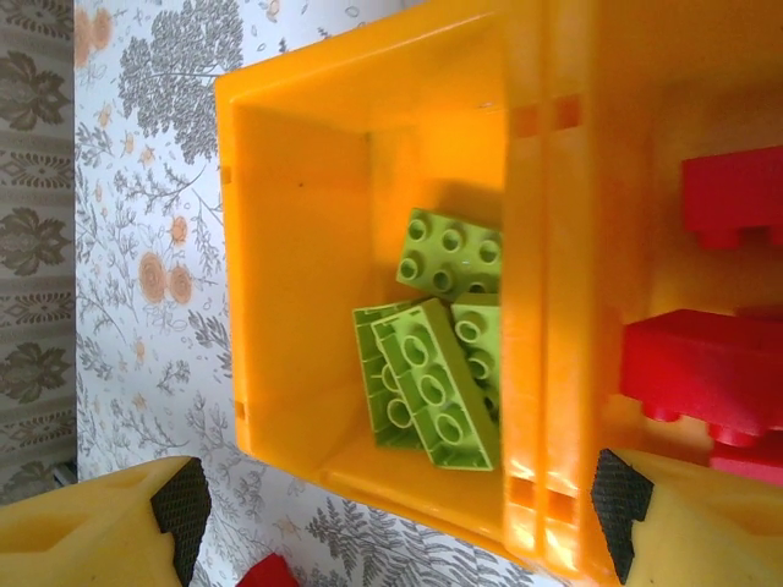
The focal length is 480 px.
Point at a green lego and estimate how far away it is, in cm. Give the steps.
Pixel: (417, 341)
Endpoints: (405, 311), (473, 468)
Apparent span = √((473 - 405)² + (468 - 311)²) = 171 px
Real span ≈ 6.3 cm
Distance from the camera = focal length · real span / apparent span = 480 · 6.3 / 171 = 17.7 cm
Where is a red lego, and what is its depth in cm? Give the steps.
Pixel: (732, 192)
Endpoints: (731, 154), (736, 246)
Apparent span = √((736 - 731)² + (246 - 154)²) = 92 px
Real span ≈ 2.4 cm
Distance from the camera = focal length · real span / apparent span = 480 · 2.4 / 92 = 12.5 cm
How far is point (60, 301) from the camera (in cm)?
50.2
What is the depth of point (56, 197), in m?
0.479
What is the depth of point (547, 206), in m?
0.106
